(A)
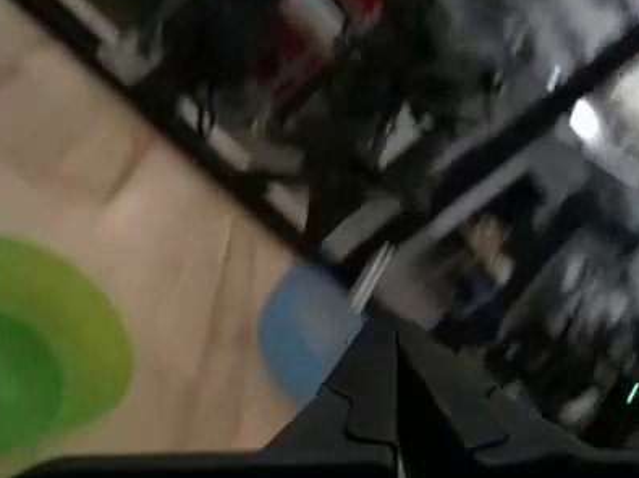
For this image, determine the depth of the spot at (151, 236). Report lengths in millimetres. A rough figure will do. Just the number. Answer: 502
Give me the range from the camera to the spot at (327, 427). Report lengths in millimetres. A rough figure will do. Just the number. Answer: 61
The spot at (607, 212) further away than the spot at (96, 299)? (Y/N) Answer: Y
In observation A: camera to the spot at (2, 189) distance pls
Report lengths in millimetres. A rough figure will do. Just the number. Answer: 389
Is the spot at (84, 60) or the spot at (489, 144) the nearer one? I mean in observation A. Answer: spot at (84, 60)
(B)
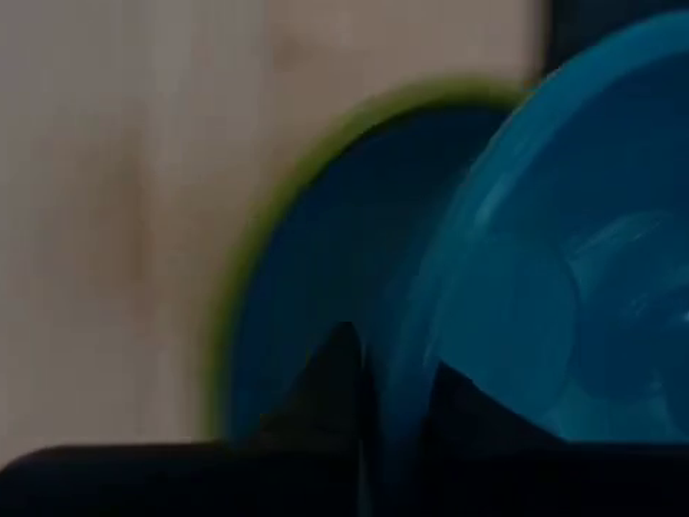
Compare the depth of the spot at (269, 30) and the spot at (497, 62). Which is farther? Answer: spot at (497, 62)
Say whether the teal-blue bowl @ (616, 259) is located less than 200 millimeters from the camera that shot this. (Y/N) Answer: Y
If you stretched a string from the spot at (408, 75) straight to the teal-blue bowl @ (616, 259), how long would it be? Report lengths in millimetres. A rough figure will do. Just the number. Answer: 133
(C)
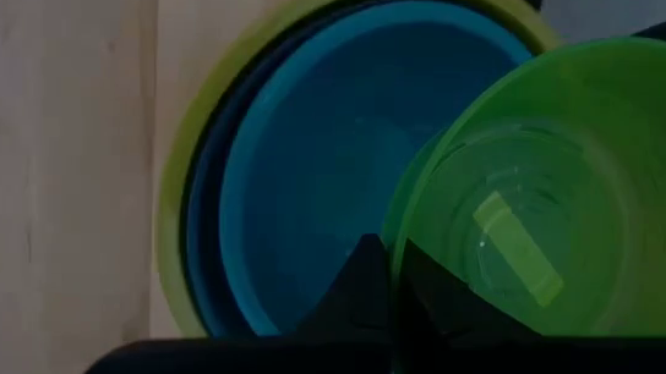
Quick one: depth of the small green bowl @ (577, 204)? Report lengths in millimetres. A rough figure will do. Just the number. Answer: 135
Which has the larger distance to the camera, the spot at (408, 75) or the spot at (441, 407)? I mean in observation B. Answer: spot at (408, 75)
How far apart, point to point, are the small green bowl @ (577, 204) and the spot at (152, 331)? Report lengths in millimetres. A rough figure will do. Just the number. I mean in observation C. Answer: 221
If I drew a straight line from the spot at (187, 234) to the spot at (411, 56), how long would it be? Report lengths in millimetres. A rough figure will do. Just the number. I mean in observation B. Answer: 134
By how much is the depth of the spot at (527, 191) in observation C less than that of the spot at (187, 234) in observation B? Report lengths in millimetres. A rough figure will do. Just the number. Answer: 57
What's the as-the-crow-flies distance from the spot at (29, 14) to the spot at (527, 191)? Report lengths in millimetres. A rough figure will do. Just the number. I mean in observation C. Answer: 208
